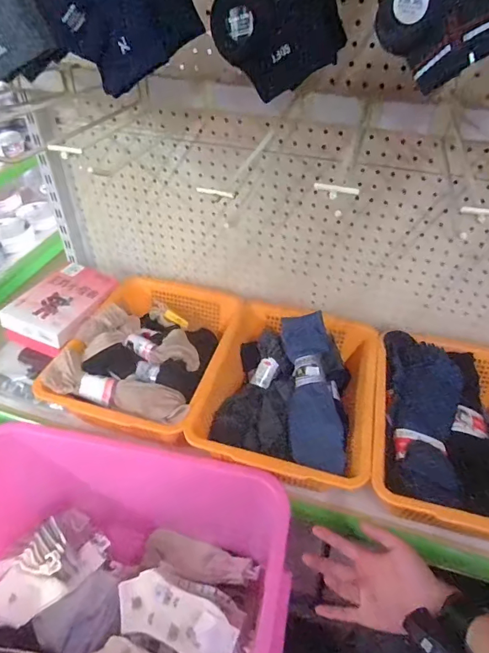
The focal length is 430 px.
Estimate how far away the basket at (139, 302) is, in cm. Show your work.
Endpoints: (170, 280), (104, 428)
True span ≈ 32.4 cm
Span in the image = √((170 − 104)² + (428 − 280)²) = 162 px
Depth = focal length × true span ÷ span in the image = 430 × 32.4 ÷ 162 = 86.0 cm
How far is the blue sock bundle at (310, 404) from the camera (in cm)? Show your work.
Endpoints: (311, 313), (322, 471)
True span ≈ 27.7 cm
Span in the image = √((322 − 311)² + (471 − 313)²) = 158 px
Depth = focal length × true span ÷ span in the image = 430 × 27.7 ÷ 158 = 75.4 cm
